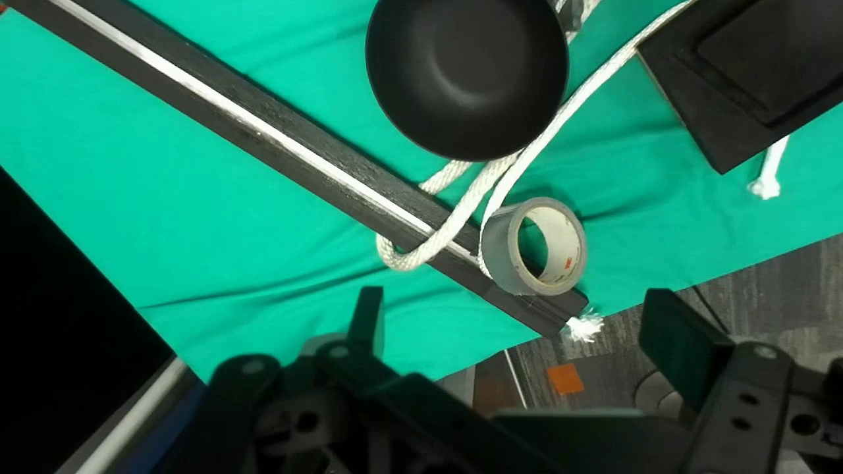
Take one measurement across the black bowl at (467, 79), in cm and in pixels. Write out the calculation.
Actual size ≈ 17.3 cm
Edge pixels: (369, 81), (566, 81)
Size in pixels = 566 − 369 = 197 px
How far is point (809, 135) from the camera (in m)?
0.472
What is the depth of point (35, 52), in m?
0.521
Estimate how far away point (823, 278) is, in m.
1.374
